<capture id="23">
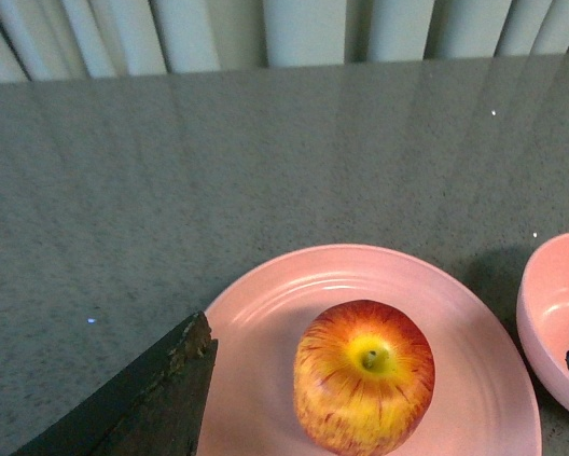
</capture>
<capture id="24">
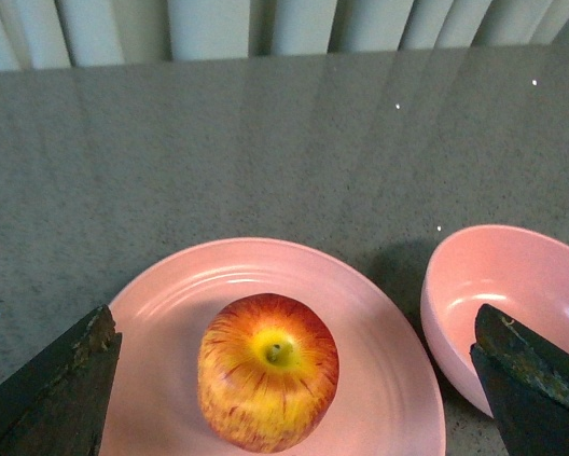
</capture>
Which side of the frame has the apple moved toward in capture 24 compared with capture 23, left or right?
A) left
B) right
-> A)
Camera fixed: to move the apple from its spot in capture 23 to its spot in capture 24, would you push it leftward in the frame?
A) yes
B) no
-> A)
